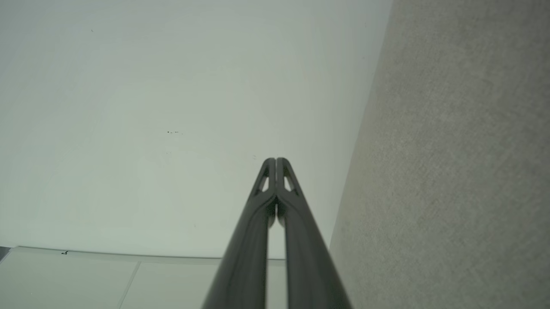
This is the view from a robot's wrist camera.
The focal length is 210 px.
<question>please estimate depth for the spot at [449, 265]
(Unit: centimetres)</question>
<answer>Maybe 16.9 centimetres.</answer>
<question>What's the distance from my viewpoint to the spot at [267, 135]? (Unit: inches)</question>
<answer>About 25.4 inches.</answer>
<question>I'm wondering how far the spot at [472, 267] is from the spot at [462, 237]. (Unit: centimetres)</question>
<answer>My estimate is 2.1 centimetres.</answer>
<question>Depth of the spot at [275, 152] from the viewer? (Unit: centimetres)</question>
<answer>67.4 centimetres, roughly.</answer>
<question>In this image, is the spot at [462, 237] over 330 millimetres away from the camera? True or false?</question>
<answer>false</answer>
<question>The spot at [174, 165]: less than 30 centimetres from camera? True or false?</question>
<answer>false</answer>
